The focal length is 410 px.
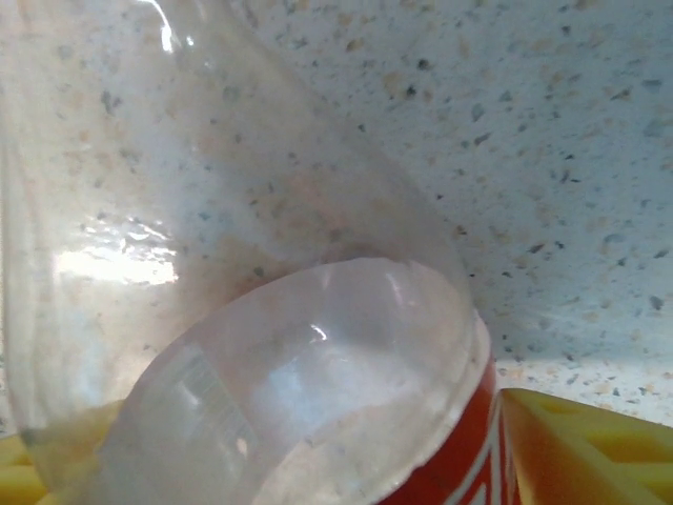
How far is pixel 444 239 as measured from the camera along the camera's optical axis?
0.303 ft

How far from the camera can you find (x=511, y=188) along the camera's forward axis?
0.286 ft

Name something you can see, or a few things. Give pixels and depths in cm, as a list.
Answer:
- bottle [263,316]: 9.2 cm

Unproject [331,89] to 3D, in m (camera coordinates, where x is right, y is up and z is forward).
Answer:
(-0.001, 0.033, 0.080)

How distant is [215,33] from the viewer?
0.077 metres

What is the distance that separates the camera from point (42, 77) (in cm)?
8.0

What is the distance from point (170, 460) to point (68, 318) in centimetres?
5.0

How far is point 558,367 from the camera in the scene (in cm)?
10.6

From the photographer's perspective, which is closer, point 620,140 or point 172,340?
point 620,140

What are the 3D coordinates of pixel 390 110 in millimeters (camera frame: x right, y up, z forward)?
(10, 29, 82)

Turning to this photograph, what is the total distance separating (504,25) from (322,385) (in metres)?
0.081

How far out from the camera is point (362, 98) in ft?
0.265

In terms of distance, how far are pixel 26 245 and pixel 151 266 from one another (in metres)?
0.028

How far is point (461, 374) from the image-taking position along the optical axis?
9.4 cm

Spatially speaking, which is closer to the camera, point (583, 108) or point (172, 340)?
point (583, 108)

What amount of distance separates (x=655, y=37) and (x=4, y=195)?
136 mm

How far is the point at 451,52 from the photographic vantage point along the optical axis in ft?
0.253
